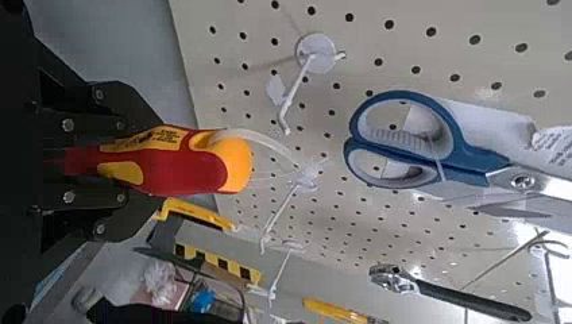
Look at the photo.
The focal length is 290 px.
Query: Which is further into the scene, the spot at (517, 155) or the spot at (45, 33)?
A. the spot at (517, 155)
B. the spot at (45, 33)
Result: B
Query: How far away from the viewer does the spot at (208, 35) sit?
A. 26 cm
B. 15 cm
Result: A
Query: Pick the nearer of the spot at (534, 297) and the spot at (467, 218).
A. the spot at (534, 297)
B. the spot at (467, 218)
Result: B
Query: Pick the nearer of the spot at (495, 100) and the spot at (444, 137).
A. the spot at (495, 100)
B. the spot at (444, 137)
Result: B
